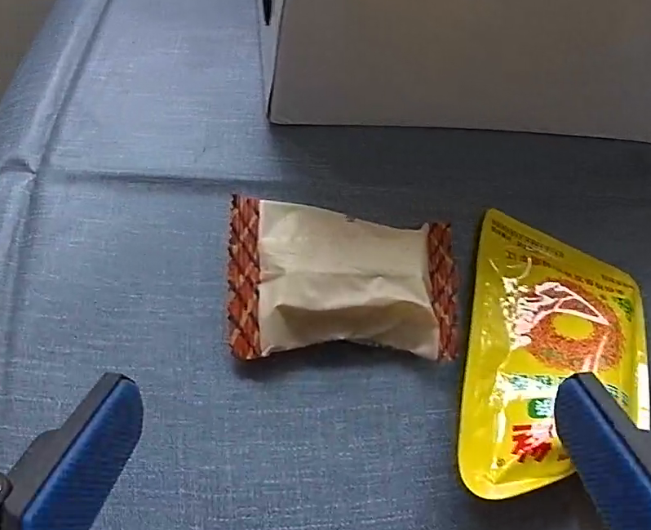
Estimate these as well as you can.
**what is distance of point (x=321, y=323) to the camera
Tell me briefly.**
The range from the camera to point (x=321, y=323) is 0.165 meters.

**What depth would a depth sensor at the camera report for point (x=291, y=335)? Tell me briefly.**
The range from the camera to point (x=291, y=335) is 0.164 meters.

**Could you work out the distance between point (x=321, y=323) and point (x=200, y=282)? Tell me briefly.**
A straight line from point (x=321, y=323) to point (x=200, y=282) would be 0.047 meters long.

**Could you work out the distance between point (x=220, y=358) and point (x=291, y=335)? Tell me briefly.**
As the crow flies, point (x=220, y=358) to point (x=291, y=335) is 0.026 meters.

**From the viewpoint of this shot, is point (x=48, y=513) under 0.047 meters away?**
No.

